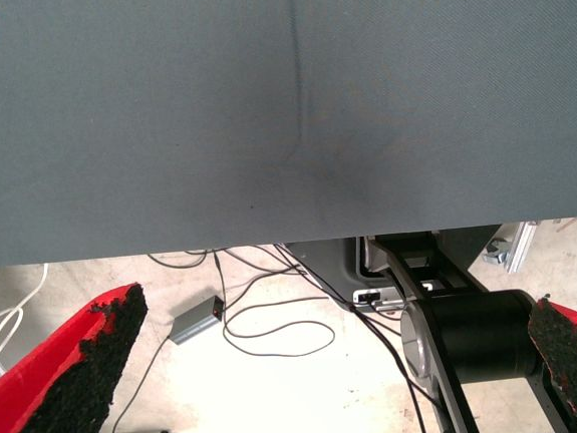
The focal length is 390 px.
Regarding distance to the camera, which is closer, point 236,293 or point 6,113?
point 6,113

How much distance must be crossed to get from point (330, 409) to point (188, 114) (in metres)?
1.823

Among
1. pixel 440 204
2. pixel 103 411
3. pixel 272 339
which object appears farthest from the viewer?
pixel 272 339

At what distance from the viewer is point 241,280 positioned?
138.4 cm

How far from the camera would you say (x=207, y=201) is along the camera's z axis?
250 millimetres

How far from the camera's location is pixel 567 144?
23.8cm

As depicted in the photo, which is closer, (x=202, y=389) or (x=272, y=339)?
(x=272, y=339)

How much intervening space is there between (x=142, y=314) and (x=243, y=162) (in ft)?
0.506

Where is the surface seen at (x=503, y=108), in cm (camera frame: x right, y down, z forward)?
(12.7, -6.4, 22.6)

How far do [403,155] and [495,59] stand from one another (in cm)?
7.2

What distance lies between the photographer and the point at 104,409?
7.8 centimetres

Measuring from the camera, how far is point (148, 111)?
0.220 meters

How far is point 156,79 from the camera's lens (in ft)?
0.691

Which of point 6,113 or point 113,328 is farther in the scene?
point 6,113

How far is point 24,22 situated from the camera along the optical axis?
0.195 metres

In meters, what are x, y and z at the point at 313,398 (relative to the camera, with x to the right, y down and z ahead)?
(0.111, 0.803, 1.723)

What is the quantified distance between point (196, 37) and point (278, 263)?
1.174m

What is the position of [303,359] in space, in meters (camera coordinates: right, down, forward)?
(0.062, 0.578, 1.586)

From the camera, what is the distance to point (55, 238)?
0.261 meters

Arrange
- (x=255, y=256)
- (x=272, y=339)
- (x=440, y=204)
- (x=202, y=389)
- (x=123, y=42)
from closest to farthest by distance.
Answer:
(x=123, y=42), (x=440, y=204), (x=255, y=256), (x=272, y=339), (x=202, y=389)

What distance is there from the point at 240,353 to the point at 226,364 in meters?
0.087

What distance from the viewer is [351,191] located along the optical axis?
0.251 meters

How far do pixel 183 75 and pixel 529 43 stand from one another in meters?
0.189
